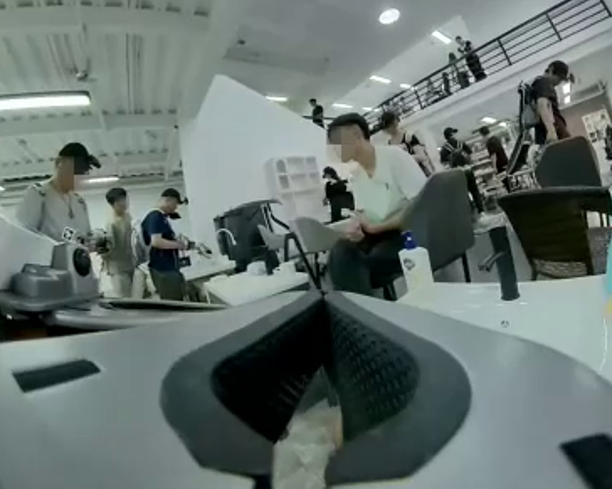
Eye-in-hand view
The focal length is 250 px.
(1) For this image, determine the depth of the surface at <205, 17>.
Solution: about 1.47 meters
(2) Distance between the surface at <283, 157> and the surface at <207, 86> please
Solution: about 1.99 meters
(3) Please give distance of the surface at <205, 17> from the surface at <290, 315>.
Solution: about 2.41 meters
